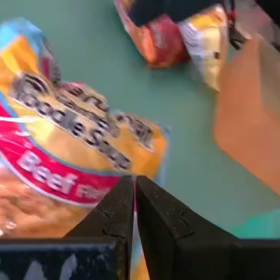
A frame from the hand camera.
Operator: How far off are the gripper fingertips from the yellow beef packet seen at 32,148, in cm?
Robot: About 5 centimeters.
